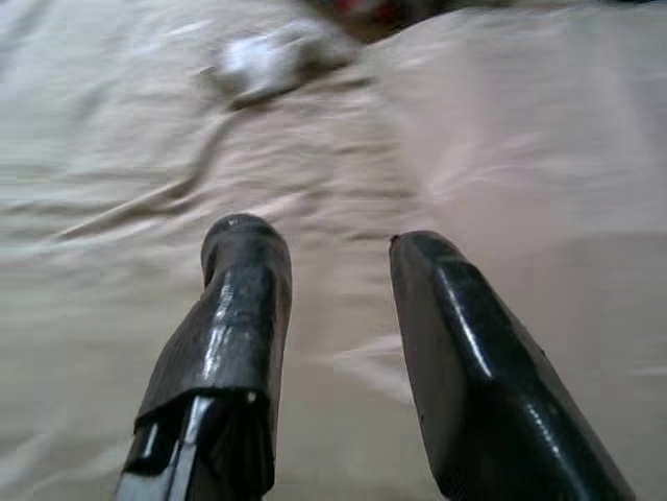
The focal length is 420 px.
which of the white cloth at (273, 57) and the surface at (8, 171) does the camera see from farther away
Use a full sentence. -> Of the white cloth at (273, 57) and the surface at (8, 171), the one with the larger depth is the white cloth at (273, 57).
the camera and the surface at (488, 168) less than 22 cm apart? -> no
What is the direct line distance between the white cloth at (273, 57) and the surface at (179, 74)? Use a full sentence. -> The white cloth at (273, 57) and the surface at (179, 74) are 13.5 cm apart.
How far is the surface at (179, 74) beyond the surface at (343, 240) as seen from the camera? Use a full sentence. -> The additional distance from the camera to the surface at (179, 74), beyond the surface at (343, 240), is 16.6 cm.
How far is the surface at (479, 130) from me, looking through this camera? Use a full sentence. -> The range from the camera to the surface at (479, 130) is 35.6 cm.
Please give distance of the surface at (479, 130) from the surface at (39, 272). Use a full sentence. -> The distance separating the surface at (479, 130) and the surface at (39, 272) is roughly 41.7 cm.
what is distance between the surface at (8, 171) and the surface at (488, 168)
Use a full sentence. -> The vector from the surface at (8, 171) to the surface at (488, 168) has a length of 50.0 cm.
